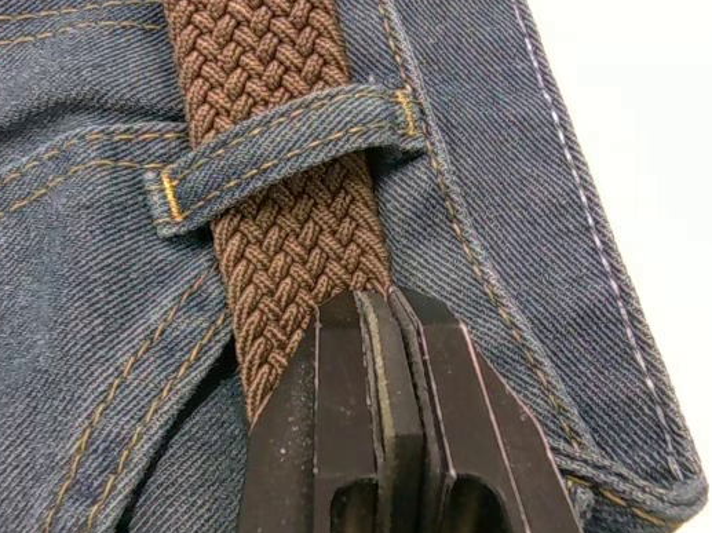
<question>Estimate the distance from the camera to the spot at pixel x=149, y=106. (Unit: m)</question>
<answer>About 0.105 metres.</answer>
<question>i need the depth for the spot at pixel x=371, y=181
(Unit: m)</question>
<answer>About 0.100 metres.</answer>
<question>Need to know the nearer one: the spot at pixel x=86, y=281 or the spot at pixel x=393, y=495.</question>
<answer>The spot at pixel x=393, y=495.</answer>
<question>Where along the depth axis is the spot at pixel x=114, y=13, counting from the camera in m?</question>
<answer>About 0.110 metres.</answer>
